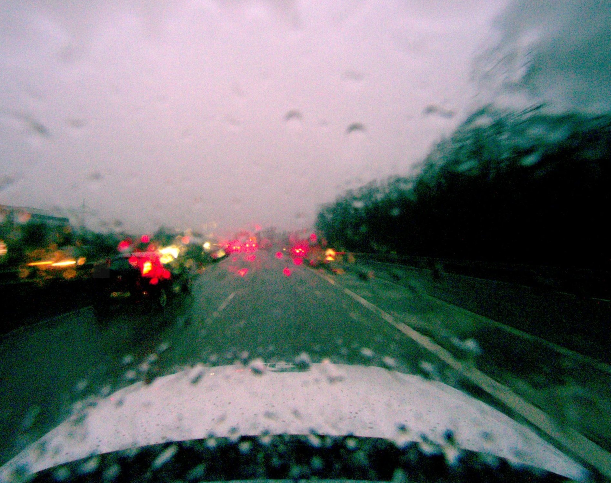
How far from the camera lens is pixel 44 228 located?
2584 centimetres

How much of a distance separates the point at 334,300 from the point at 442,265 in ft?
41.1

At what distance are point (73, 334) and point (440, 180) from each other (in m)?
36.4

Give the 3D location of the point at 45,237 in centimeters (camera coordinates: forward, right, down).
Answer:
(2585, -2287, -40)

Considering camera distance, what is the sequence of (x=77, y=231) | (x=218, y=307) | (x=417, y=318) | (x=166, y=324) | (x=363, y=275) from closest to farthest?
(x=166, y=324) < (x=417, y=318) < (x=218, y=307) < (x=363, y=275) < (x=77, y=231)

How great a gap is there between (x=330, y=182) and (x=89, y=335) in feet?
57.4

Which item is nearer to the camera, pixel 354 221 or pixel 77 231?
pixel 354 221

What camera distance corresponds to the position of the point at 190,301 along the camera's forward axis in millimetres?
8597

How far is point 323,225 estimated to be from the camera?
2136cm

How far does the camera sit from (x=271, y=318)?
257 inches

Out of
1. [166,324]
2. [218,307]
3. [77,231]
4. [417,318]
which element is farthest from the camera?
[77,231]

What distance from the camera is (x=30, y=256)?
23.5 meters

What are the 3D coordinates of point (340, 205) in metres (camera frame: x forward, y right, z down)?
(21.20, 2.32, -2.37)

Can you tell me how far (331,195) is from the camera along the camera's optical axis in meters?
21.2

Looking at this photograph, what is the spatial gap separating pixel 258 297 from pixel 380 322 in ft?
13.4

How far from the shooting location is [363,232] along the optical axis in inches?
837

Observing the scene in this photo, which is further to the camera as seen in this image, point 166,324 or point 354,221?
point 354,221

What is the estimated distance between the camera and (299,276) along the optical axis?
21.2 m

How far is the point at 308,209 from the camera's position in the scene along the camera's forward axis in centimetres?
2140

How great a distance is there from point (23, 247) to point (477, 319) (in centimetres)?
3064

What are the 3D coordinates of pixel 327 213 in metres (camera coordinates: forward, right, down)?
(21.28, 1.44, -1.87)

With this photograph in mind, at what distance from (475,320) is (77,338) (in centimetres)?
758

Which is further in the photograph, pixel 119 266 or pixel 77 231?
pixel 77 231
